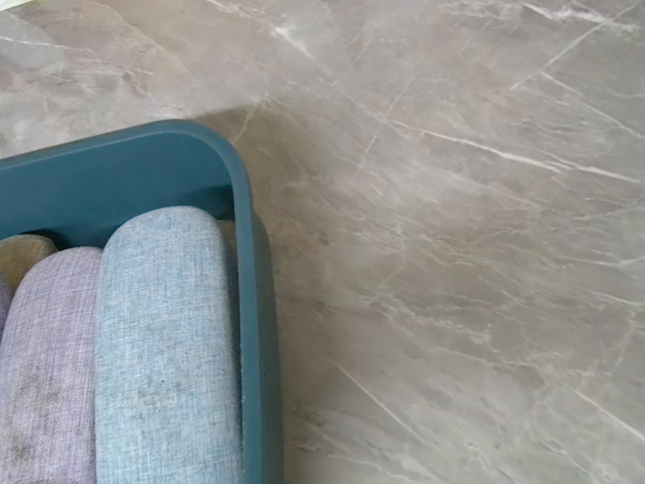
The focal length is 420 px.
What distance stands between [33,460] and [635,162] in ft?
1.076

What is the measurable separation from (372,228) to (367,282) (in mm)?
33

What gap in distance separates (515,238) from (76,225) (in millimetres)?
268

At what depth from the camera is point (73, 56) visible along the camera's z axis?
0.389 metres

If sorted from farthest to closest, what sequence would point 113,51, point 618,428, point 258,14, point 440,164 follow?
1. point 113,51
2. point 258,14
3. point 440,164
4. point 618,428

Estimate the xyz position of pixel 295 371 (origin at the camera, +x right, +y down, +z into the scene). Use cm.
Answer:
(-1.5, 6.9, 23.6)

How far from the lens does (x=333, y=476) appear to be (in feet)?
0.686

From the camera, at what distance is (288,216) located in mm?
276

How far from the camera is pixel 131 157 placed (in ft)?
0.784

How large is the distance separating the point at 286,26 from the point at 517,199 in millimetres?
212

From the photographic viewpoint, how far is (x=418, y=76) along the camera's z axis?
29.2 cm

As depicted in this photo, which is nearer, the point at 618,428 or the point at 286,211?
the point at 618,428

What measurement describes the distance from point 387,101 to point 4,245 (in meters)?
0.257

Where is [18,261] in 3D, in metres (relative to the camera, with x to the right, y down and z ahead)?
(-0.182, 0.013, 0.265)

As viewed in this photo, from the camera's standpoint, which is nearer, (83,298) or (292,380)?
(83,298)

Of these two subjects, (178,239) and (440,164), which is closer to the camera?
(178,239)

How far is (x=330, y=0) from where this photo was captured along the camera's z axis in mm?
339

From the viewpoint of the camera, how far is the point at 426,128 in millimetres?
275

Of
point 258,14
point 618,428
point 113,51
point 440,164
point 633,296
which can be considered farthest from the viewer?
point 113,51

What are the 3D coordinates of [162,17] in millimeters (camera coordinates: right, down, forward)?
(-131, -170, 380)

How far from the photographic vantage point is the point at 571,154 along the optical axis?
0.801ft

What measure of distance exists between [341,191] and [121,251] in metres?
0.132

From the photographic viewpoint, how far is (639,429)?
183mm
